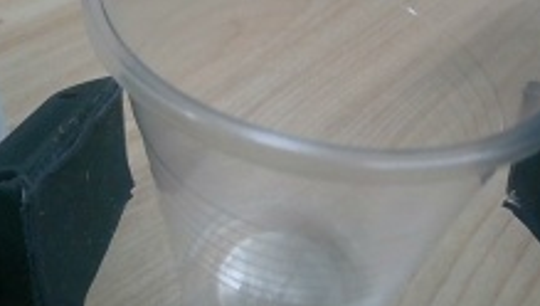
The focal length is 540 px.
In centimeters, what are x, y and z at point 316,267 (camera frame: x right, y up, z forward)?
(0.7, -1.7, 8.1)

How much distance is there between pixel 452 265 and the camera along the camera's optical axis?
15.5cm

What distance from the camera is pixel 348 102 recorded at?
195 mm

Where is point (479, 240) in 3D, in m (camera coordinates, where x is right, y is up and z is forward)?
(0.062, -0.025, 0.161)

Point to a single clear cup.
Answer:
(329, 171)

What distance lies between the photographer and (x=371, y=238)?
0.248ft

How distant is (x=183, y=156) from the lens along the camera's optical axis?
72 millimetres

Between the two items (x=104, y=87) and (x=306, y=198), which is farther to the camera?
(x=104, y=87)

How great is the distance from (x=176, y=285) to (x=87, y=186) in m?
0.07

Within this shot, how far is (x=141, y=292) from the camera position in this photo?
14.2 cm

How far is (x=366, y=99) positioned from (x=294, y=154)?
14.1 cm

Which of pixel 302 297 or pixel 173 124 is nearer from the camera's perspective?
pixel 173 124

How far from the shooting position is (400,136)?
0.608 ft

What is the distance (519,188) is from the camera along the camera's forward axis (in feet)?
0.31

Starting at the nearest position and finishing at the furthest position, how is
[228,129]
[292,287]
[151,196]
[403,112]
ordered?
[228,129]
[292,287]
[151,196]
[403,112]

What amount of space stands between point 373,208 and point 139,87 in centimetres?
3.3

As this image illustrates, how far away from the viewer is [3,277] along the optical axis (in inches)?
2.67
